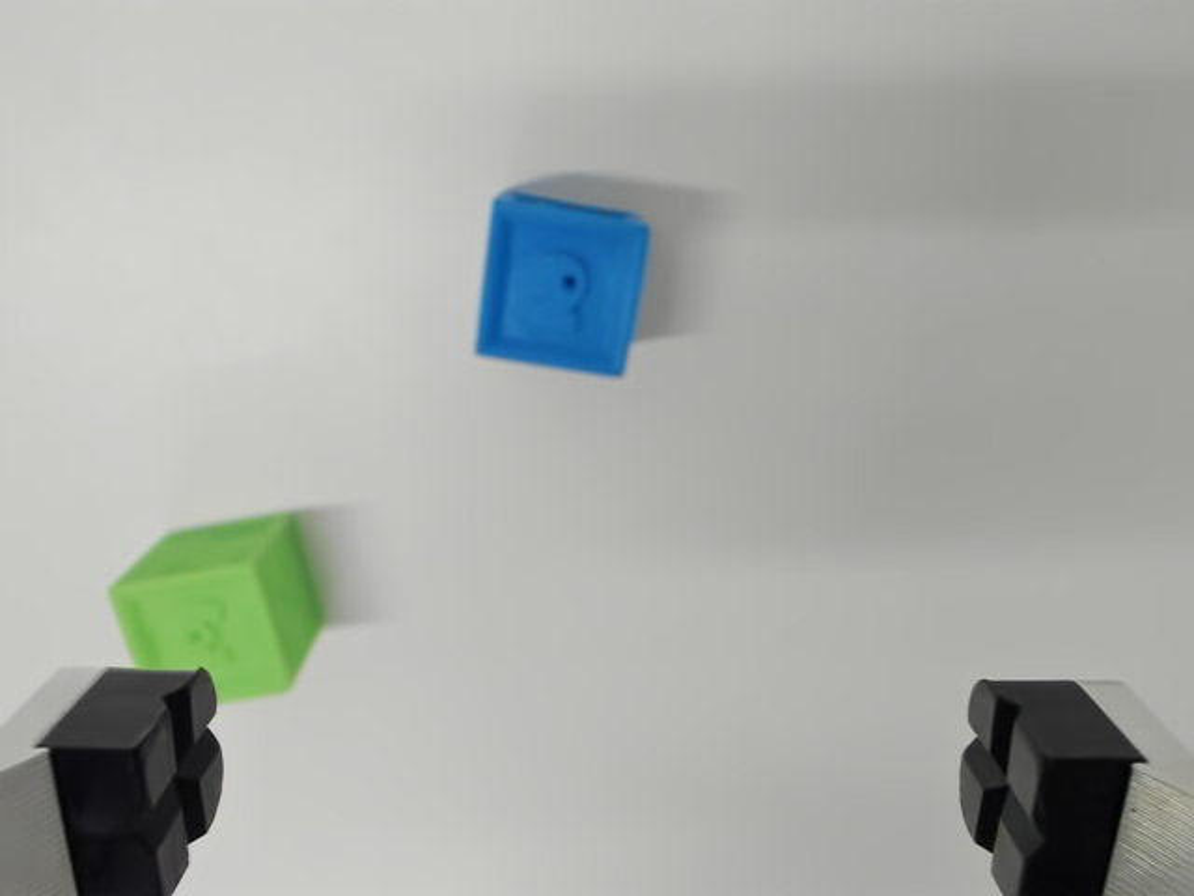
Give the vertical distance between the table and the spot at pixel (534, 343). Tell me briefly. Its height is 5.1cm.
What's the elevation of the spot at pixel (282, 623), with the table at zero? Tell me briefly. It's 4.4cm up.
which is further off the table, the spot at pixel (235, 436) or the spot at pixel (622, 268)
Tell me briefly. It's the spot at pixel (622, 268).
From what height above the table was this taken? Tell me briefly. It's 37.9cm up.
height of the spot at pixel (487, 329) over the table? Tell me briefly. Its height is 5.1cm.
